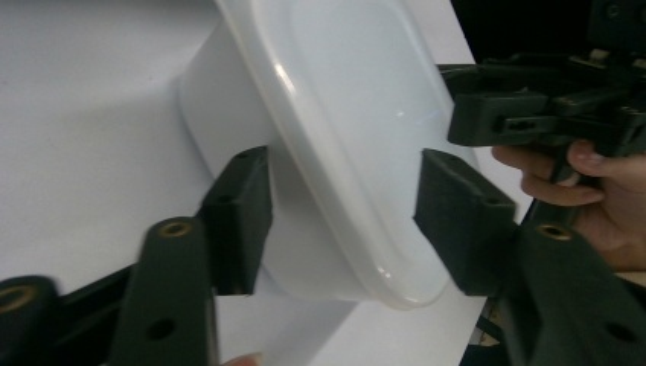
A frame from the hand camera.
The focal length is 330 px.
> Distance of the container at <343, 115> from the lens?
around 10 cm
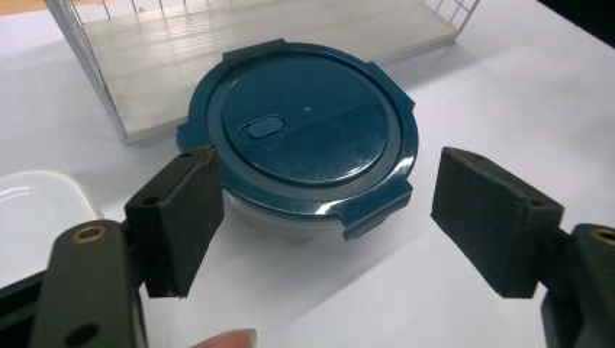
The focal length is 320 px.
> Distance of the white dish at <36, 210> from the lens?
around 15 cm
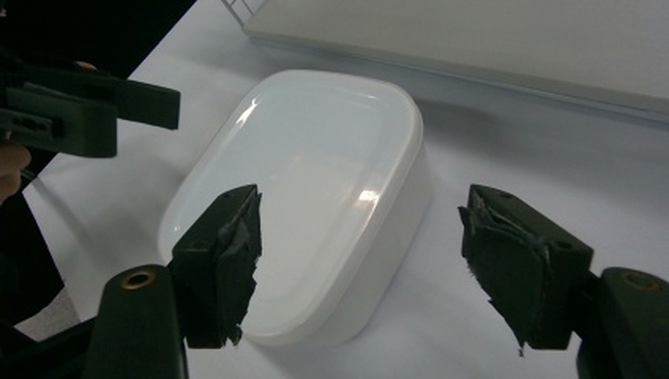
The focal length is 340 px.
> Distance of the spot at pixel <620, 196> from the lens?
around 15 cm
